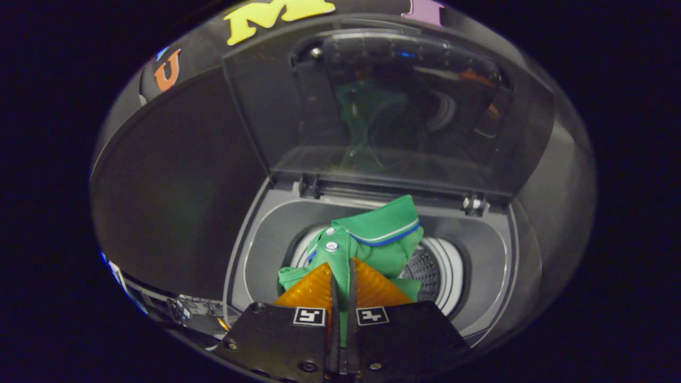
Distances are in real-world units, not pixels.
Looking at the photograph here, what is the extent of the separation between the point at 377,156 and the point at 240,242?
22.4 centimetres

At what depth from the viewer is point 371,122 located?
0.168 m

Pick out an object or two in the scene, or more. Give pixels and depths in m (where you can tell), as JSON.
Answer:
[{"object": "lid", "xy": [393, 106]}, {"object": "green shirt", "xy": [373, 242], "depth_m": 0.149}, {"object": "drum", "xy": [436, 271]}]

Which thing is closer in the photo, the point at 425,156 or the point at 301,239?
the point at 425,156

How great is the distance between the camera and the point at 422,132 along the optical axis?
0.524 ft

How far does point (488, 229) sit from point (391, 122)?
0.215 m

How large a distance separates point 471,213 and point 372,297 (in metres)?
0.199

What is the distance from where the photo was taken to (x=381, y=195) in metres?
0.226

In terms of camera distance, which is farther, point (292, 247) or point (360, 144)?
point (292, 247)

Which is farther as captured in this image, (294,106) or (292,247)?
(292,247)

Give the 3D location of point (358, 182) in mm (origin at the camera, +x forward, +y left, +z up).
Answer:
(230, -17, 18)

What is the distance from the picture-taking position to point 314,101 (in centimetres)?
16.2

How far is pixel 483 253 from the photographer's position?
18.0 cm

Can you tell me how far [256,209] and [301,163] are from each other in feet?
0.336

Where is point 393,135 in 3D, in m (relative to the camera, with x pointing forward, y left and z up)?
(0.173, -0.053, 0.073)

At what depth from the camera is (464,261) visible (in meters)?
0.215

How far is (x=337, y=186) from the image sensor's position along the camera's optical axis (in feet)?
0.785

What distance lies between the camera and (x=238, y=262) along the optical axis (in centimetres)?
19.0
